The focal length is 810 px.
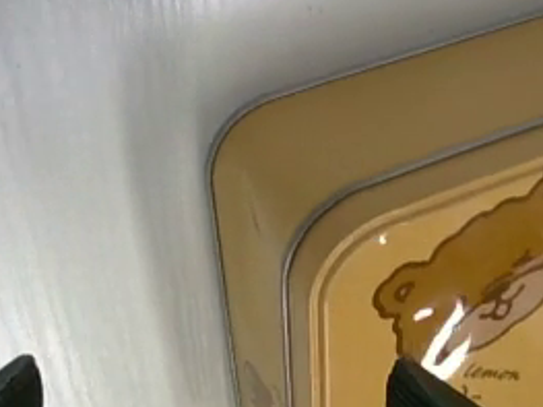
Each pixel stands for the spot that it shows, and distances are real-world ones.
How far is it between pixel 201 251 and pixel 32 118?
0.223ft

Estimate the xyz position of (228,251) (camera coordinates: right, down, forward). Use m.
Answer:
(-0.013, 0.014, 0.234)

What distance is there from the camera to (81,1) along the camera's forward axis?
7.23 inches

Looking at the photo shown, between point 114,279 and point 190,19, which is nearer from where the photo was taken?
point 190,19

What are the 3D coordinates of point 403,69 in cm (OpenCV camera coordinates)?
(3.5, -3.6, 22.4)

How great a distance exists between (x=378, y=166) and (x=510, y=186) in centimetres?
3.1

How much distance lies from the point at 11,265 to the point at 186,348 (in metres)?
0.07

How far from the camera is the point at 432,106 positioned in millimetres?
208

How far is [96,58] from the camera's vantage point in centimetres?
19.2

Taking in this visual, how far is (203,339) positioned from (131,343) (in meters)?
0.03

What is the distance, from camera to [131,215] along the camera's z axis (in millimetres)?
220

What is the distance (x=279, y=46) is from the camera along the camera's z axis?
0.21 m

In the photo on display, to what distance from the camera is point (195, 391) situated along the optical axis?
10.62 inches

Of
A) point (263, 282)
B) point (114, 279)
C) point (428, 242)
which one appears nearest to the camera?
point (428, 242)

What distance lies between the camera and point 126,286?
23.2cm

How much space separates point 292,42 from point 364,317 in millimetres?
74

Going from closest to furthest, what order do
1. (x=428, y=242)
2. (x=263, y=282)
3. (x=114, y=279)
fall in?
1. (x=428, y=242)
2. (x=263, y=282)
3. (x=114, y=279)

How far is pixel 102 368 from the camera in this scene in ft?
0.81

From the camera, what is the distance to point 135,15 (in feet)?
0.63

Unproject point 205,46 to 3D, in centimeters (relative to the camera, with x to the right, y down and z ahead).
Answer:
(-1.7, -3.8, 20.4)

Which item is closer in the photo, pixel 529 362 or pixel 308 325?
pixel 308 325

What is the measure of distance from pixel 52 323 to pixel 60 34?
0.09 metres

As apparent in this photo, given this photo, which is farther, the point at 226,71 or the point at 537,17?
the point at 537,17
